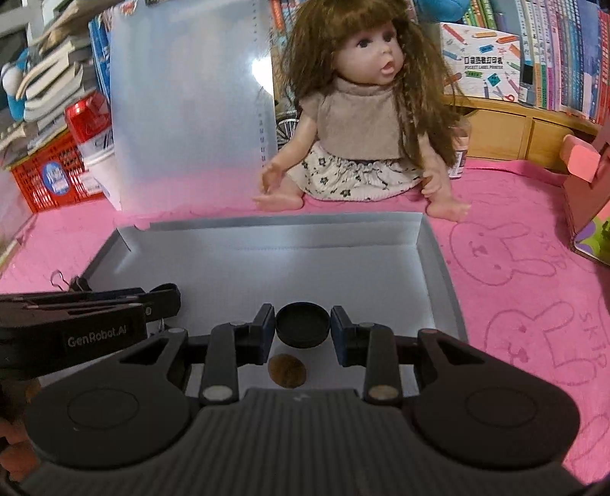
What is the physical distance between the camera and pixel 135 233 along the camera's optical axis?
25.5cm

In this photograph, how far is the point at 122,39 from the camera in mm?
252

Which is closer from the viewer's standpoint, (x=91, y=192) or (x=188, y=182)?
(x=188, y=182)

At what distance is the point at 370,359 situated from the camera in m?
0.07

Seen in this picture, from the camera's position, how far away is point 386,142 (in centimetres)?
25.7

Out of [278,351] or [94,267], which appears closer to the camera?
[278,351]

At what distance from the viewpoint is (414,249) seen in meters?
0.22

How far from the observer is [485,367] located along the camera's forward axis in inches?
2.28

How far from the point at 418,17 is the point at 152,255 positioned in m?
0.42

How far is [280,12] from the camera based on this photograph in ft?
0.84

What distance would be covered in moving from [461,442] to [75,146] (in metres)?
0.55

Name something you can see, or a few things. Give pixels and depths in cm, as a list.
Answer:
- doll (366,114): 24.7 cm

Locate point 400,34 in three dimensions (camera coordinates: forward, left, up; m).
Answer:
(0.197, -0.091, 0.191)

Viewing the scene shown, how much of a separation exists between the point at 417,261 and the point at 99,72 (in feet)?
1.58

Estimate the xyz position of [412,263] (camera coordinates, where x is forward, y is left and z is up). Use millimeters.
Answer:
(209, -86, -15)

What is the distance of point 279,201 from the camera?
0.28 m

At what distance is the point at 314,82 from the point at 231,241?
16.9cm

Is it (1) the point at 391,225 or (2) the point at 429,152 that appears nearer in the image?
(1) the point at 391,225
